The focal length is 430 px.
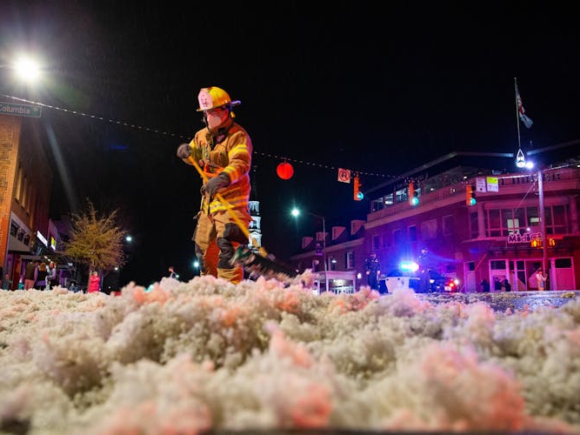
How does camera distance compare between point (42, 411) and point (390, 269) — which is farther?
point (390, 269)

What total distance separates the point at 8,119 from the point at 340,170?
58.3 feet

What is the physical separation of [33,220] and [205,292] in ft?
117

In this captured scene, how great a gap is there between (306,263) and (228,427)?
5791 centimetres

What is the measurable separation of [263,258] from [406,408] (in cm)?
412

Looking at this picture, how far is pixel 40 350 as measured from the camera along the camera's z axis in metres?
2.17

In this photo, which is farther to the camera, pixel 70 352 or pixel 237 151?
pixel 237 151

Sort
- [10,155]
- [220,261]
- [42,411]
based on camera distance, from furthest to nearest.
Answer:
[10,155] → [220,261] → [42,411]

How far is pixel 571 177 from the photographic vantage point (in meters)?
32.2

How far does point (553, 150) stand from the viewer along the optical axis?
35.7 metres

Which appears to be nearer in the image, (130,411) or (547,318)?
(130,411)

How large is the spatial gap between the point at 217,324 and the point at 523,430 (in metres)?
1.36

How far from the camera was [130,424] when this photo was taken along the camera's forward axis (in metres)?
1.27

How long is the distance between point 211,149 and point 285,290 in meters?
3.12

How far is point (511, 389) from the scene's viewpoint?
1309mm

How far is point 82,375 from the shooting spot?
6.76 ft

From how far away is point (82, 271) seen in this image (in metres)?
35.5

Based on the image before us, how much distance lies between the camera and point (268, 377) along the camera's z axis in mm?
1413

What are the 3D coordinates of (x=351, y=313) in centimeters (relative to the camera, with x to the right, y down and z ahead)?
(38, 60, 267)

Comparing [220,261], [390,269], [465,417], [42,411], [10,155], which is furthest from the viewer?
[390,269]

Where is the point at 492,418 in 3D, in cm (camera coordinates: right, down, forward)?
(59, 58, 124)

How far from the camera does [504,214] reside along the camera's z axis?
114ft

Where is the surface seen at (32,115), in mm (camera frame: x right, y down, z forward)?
(-8919, -3544, 15305)
